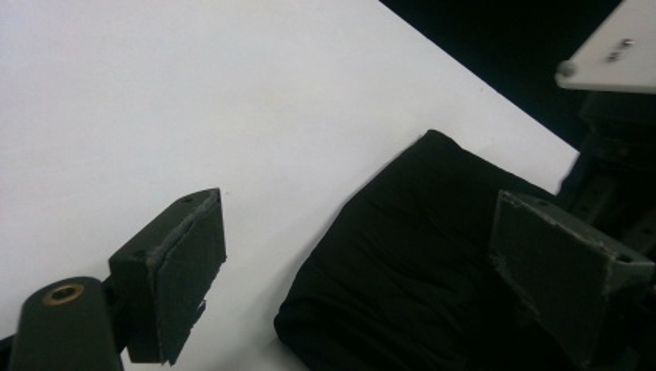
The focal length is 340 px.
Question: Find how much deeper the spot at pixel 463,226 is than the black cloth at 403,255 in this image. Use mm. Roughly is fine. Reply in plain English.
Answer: The spot at pixel 463,226 is farther from the camera than the black cloth at 403,255 by 35 millimeters.

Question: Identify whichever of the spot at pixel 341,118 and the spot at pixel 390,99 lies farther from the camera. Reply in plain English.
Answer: Of the two, the spot at pixel 341,118 and the spot at pixel 390,99, the farther is the spot at pixel 390,99.

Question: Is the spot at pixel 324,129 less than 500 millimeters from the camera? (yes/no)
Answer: yes

